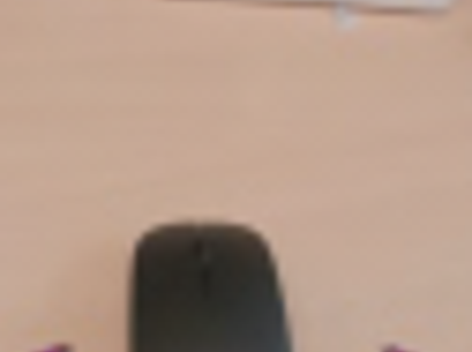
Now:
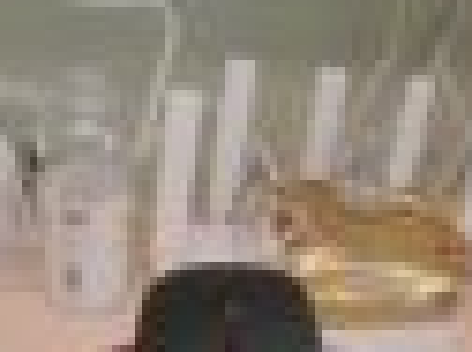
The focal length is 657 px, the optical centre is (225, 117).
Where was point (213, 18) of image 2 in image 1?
out of view
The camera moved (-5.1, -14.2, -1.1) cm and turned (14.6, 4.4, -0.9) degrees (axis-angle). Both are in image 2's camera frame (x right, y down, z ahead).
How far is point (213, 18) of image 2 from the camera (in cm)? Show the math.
In image 1: out of view, so can't triangulate
Depth ~ 56.6 cm
